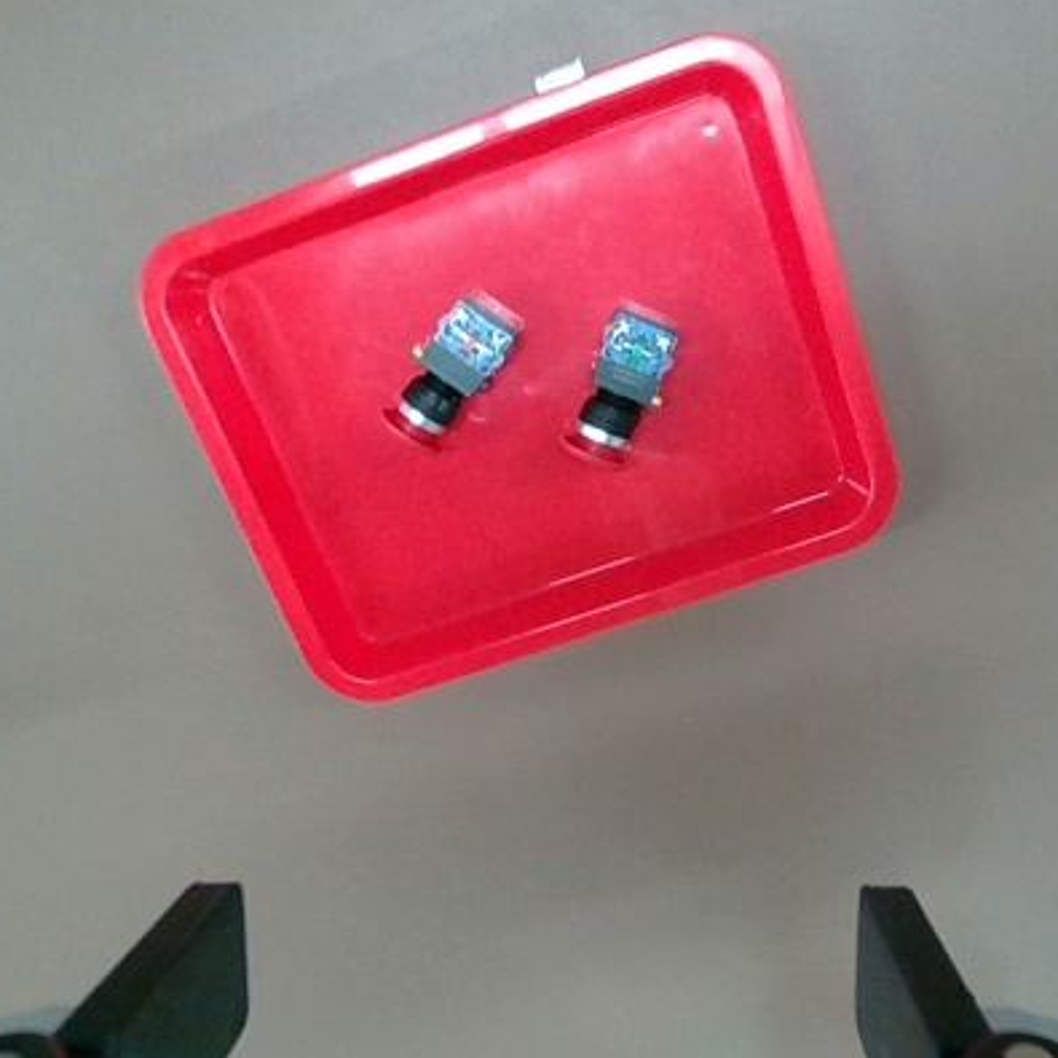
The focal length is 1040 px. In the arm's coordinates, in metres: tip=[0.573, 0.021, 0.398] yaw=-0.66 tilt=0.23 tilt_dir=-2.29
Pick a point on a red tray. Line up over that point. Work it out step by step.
Red tray: at (652, 183)
Going straight down, the gripper lands at: (610, 392)
Error right in the picture ≈ 0.022 m
Error up in the picture ≈ 0.103 m
Picture right, in the arm's axes = (cos(yaw), sin(yaw)) = (cos(-0.66), sin(-0.66)) = (0.790, -0.613)
Picture up, in the arm's axes = (-sin(yaw), cos(yaw)) = (0.613, 0.790)
Move = error right · picture right + error up · picture up = 0.022 · (0.790, -0.613) + 0.103 · (0.613, 0.790) = (0.081, 0.068) m
Goal = tip + move = (0.573, 0.021) + (0.081, 0.068) = (0.654, 0.089) m
Length of the move = √(0.081² + 0.068²) = 0.106 m
Already lined up (within 0.02 m)? 0.106 ≥ 0.02, so no
